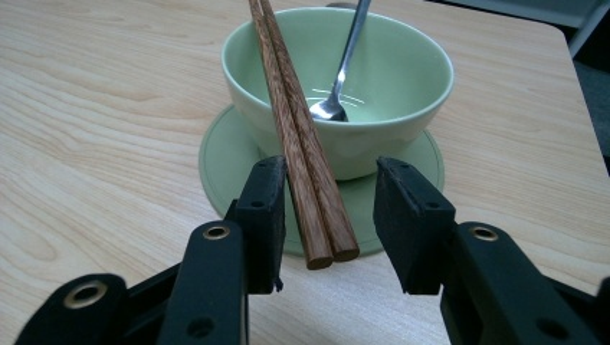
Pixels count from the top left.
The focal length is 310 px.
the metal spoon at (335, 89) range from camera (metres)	0.199
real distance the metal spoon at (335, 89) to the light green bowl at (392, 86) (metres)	0.039
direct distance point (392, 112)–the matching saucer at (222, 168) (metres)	0.116
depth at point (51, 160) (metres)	0.200
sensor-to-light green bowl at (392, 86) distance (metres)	0.207
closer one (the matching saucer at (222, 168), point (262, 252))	point (262, 252)
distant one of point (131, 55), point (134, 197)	point (131, 55)
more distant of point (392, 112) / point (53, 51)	point (53, 51)
